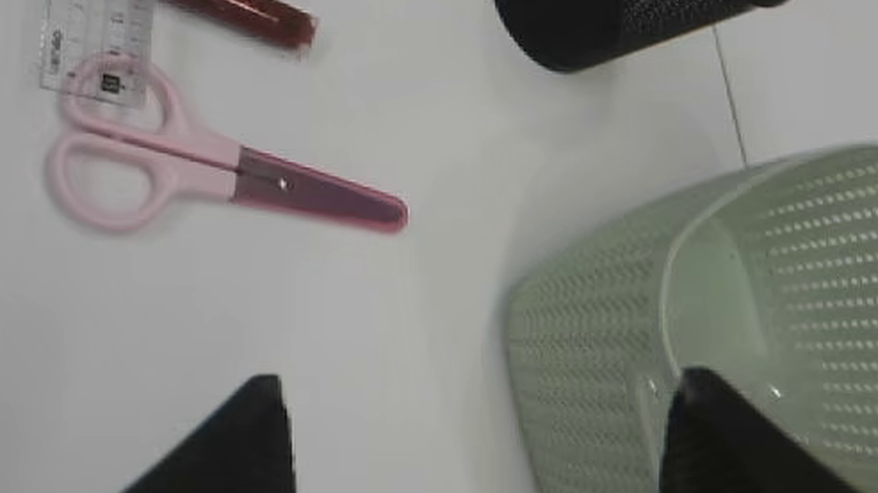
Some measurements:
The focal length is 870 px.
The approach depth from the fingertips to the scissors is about 15.9 centimetres.
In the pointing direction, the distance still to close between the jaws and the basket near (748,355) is 28.1 centimetres.
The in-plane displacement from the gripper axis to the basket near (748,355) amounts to 14.7 centimetres right and 18.3 centimetres down.
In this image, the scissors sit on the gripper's left.
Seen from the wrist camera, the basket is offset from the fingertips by 14.7 centimetres right.
